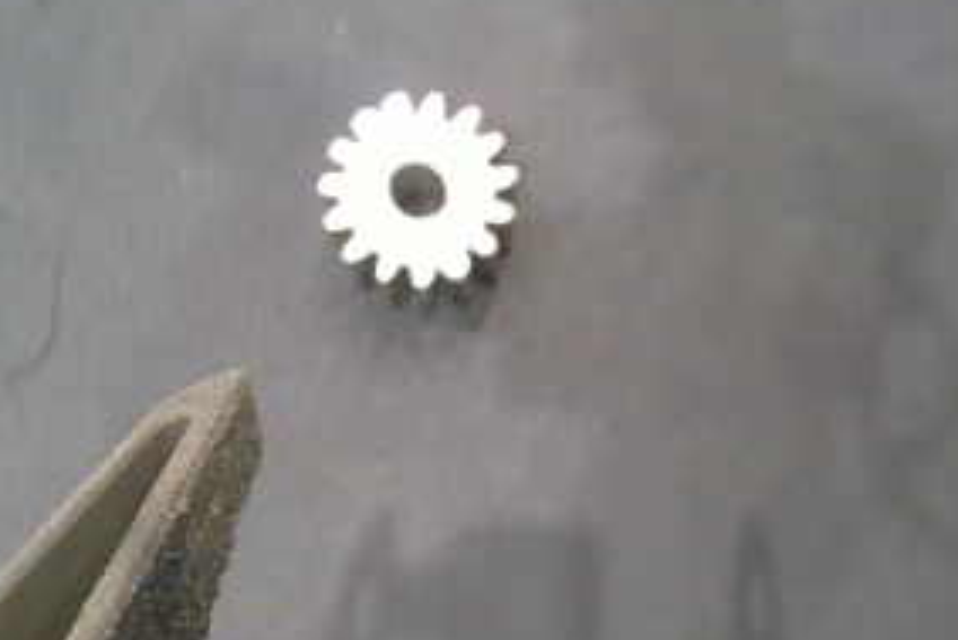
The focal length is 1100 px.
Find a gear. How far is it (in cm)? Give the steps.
Position in the image: (418, 184)
Edges: (319, 189), (502, 189)
Size in pixels = 502 - 319 = 183 px
Physical size: about 4.7 cm
Distance from the camera = focal length * physical size / size in pixels = 1100 * 4.7 / 183 = 28.3 cm
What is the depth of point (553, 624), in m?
0.31
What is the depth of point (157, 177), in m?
0.31
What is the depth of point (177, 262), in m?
0.31
